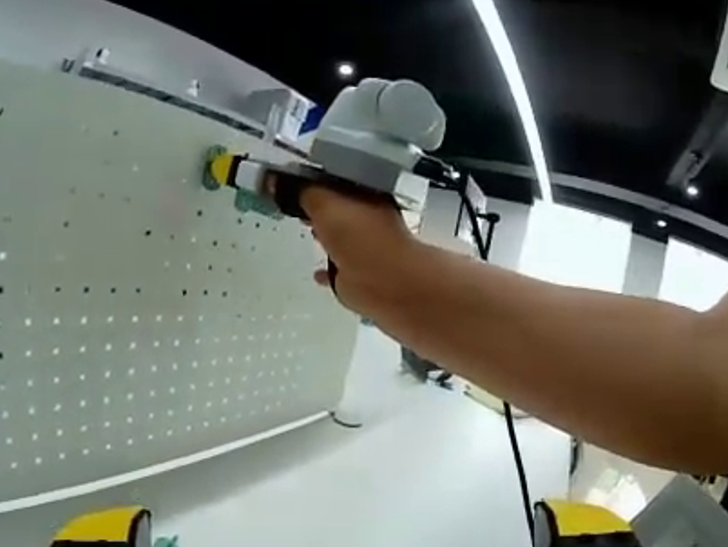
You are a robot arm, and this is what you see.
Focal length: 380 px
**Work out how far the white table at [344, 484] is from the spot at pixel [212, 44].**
3.416 meters

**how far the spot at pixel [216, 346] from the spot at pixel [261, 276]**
0.095 meters

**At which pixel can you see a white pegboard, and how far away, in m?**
[75, 288], 0.243 meters

